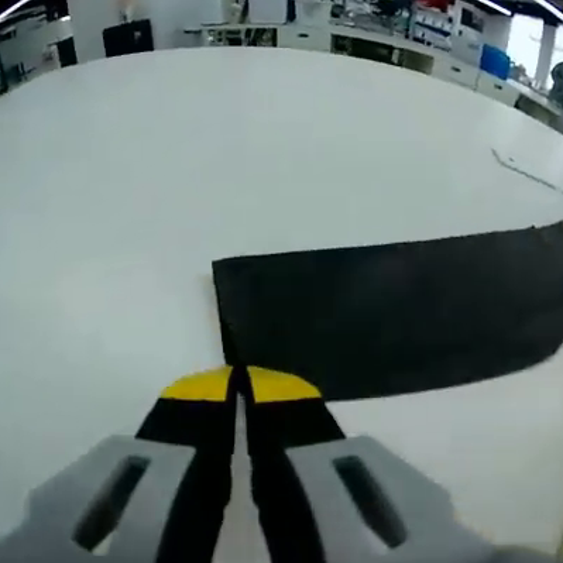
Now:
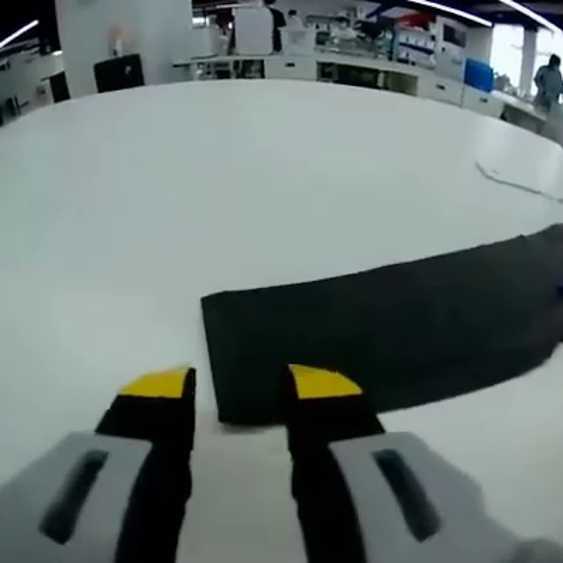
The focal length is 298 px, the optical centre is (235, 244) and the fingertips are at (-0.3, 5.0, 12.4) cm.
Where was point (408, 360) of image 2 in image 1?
[415, 343]
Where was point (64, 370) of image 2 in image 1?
[69, 342]
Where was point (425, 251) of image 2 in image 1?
[437, 233]
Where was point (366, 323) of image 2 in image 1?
[375, 301]
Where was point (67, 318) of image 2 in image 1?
[71, 286]
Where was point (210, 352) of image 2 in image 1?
[221, 316]
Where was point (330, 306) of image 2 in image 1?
[341, 280]
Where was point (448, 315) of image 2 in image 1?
[455, 301]
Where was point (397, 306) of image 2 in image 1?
[407, 286]
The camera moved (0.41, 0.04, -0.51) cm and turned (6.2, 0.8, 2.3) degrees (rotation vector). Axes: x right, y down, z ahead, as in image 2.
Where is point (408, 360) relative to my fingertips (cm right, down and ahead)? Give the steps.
Same point in image 1: (415, 343)
Lens distortion: too large to triangulate
Depth: about 14.2 cm
Right of the camera: about 10.0 cm
Down from the camera: about 6.7 cm
From the fingertips = (right, down, depth) - fingertips = (10.0, 6.7, 14.2) - (-0.3, 5.0, 12.4) = (10.3, 1.7, 1.8) cm
If I closed now, would that point be between the fingertips? no
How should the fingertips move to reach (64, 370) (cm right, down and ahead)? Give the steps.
Same point in image 1: (69, 342)
Lens distortion: too large to triangulate
Depth: about 14.9 cm
Right of the camera: about -10.5 cm
Down from the camera: about 7.7 cm
From the fingertips = (right, down, depth) - fingertips = (-10.5, 7.7, 14.9) - (-0.3, 5.0, 12.4) = (-10.2, 2.7, 2.5) cm
If I closed now, would that point be between the fingertips? no
